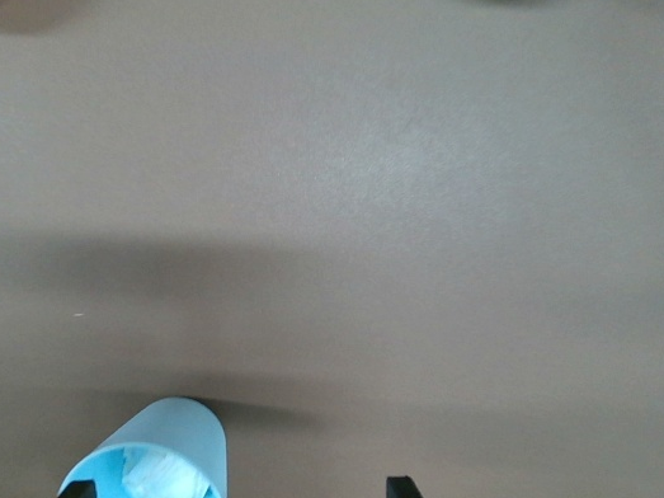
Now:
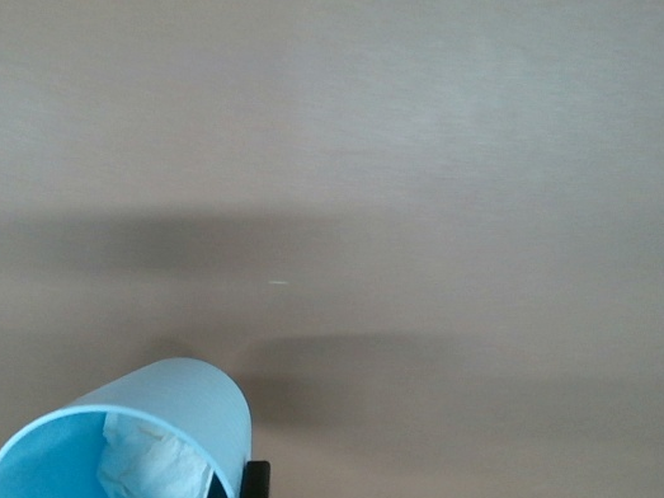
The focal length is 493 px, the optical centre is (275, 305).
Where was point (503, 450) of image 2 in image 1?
[266, 475]
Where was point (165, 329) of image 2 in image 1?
out of view
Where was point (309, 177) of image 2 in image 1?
[100, 226]
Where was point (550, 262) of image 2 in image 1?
[299, 315]
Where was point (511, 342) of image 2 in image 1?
[269, 380]
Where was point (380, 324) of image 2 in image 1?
[159, 357]
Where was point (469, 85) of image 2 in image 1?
[230, 165]
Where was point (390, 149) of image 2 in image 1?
[167, 210]
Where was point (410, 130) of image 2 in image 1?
[184, 196]
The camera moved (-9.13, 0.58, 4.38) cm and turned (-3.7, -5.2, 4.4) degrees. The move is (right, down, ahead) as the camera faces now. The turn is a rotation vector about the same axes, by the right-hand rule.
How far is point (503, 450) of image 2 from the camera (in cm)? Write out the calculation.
In image 1: (266, 475)
Lens distortion: small
Corrected for the turn = (266, 475) rotated by (3.7, 5.2, -4.4) degrees = (322, 439)
Disparity in x = 322 - 503 = -181 px
Pixels from centre = 322 - 275 = 47 px
Depth = (focal length * move right - pixels from centre * move ahead) / disparity = (493 * (-9.13) - 47 * 4.38) / (-181) = (-4501.09 - 205.86) / (-181) = -4706.95 / (-181) = 26.0 cm
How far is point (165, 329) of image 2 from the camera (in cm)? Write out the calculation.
In image 1: out of view, so can't triangulate
Depth by eye ≈ 25.9 cm
